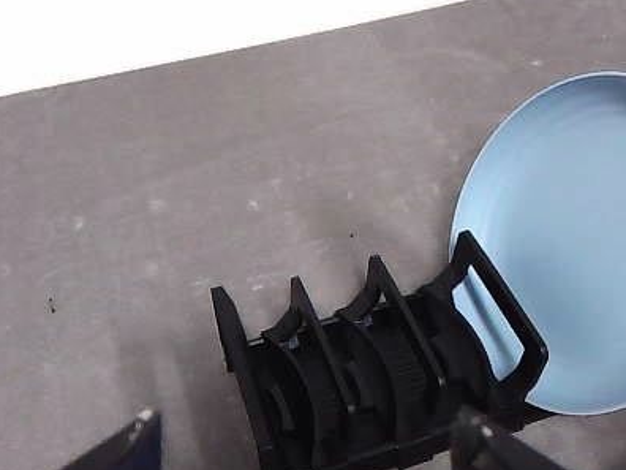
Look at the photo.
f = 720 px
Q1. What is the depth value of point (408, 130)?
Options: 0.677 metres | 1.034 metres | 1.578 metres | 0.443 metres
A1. 0.677 metres

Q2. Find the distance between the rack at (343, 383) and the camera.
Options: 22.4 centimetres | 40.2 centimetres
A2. 40.2 centimetres

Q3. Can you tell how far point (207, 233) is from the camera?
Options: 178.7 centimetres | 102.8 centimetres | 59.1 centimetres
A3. 59.1 centimetres

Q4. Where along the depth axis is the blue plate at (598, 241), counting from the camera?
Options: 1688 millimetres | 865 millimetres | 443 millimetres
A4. 443 millimetres

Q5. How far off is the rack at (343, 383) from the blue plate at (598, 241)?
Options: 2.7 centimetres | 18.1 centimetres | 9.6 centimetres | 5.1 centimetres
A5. 18.1 centimetres

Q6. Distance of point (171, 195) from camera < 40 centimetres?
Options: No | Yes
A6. No

